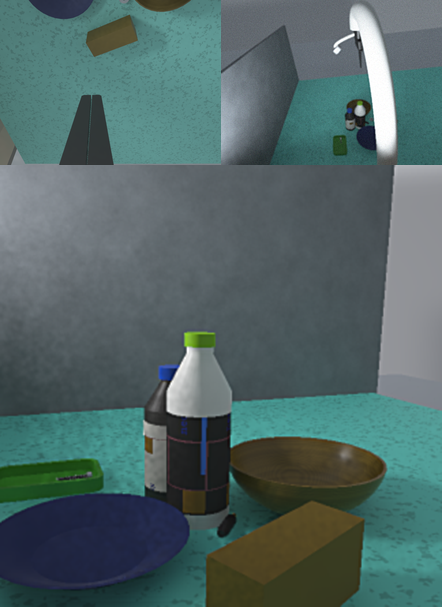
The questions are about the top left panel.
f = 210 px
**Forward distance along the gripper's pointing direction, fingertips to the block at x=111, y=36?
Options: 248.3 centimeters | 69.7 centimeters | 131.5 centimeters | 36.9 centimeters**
36.9 centimeters

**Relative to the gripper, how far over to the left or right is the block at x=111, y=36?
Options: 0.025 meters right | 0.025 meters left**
0.025 meters right

